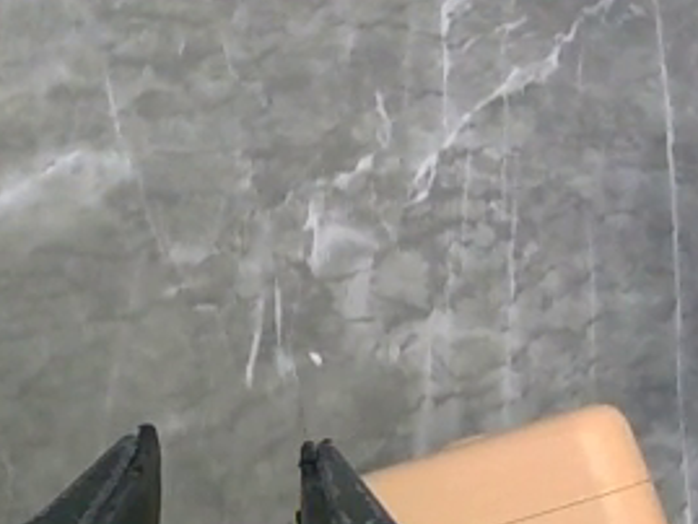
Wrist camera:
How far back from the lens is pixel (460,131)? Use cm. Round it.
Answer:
about 33 cm
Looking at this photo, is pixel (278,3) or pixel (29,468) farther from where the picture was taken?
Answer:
pixel (278,3)
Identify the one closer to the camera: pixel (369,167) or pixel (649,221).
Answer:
pixel (369,167)
